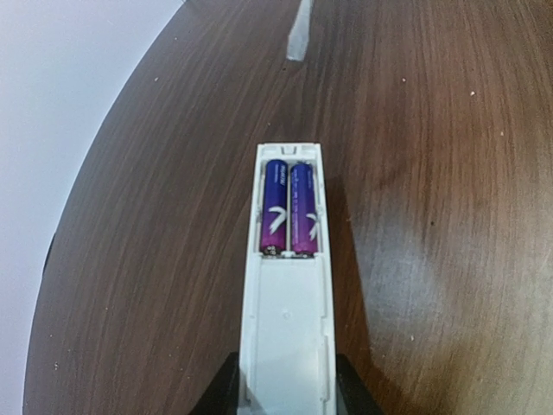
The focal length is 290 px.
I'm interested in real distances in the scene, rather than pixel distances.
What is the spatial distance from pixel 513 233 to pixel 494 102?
0.072m

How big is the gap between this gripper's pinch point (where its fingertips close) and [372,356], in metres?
0.040

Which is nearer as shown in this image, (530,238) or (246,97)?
(530,238)

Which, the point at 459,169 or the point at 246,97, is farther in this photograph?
the point at 246,97

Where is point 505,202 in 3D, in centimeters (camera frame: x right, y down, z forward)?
(9.7, -0.6, 10.2)

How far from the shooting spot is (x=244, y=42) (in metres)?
0.267

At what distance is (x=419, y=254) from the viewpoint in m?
0.115

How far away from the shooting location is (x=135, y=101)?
1.243 feet

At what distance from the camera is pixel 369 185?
140mm

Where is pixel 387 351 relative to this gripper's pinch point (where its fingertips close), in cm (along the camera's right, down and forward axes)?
(4.2, 0.3, 1.4)

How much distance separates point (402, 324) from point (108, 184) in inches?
13.52

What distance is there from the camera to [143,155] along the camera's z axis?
28.4 cm

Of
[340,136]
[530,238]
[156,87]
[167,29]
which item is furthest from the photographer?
[167,29]

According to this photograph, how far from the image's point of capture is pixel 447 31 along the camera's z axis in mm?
147

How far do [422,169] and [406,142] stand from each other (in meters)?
0.018

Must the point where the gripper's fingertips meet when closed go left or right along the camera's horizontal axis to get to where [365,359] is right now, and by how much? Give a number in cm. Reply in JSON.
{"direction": "right", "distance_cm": 3.4}

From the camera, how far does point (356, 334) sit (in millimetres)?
116

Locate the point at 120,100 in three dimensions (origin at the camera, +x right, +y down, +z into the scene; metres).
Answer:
(-0.289, -0.203, 0.432)

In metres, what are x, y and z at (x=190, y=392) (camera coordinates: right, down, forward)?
(-0.056, 0.105, 0.147)

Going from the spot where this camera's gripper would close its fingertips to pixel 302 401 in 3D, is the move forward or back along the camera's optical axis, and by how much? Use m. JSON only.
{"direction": "back", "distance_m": 0.021}

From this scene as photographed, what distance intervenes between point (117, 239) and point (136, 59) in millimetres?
449

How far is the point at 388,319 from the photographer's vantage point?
11.2 centimetres

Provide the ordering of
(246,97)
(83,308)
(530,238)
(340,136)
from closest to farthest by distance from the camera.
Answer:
1. (530,238)
2. (340,136)
3. (246,97)
4. (83,308)

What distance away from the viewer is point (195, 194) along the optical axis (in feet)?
0.680

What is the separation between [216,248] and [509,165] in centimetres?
16.8

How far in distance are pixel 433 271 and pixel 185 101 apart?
10.92 inches

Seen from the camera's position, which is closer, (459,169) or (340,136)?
(459,169)
